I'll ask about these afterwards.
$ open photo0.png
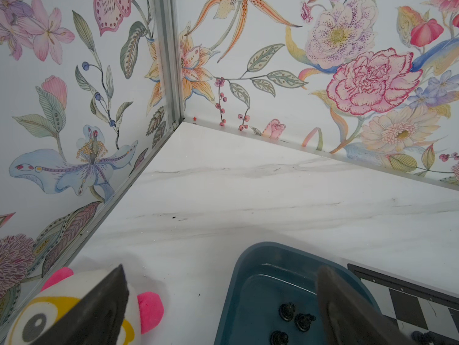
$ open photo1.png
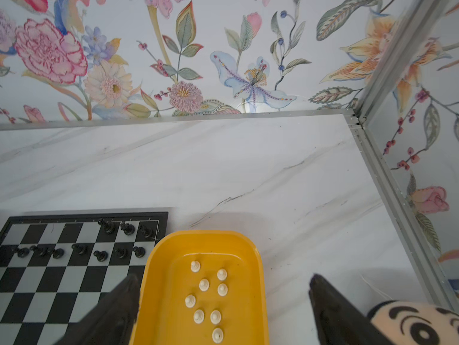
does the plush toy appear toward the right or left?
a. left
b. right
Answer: b
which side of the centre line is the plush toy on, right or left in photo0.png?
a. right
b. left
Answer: b
